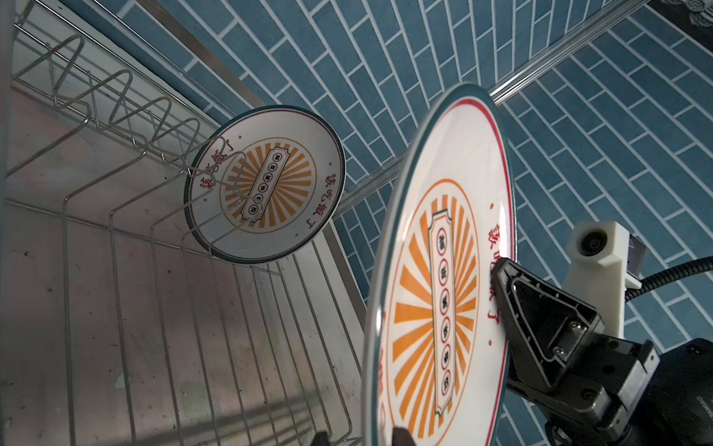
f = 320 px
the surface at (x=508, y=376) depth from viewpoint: 7.4 inches.
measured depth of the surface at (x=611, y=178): 26.4 inches.
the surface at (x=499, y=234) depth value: 7.8 inches.
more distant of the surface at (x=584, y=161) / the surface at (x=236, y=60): The surface at (x=584, y=161).
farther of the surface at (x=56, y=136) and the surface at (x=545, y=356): The surface at (x=56, y=136).
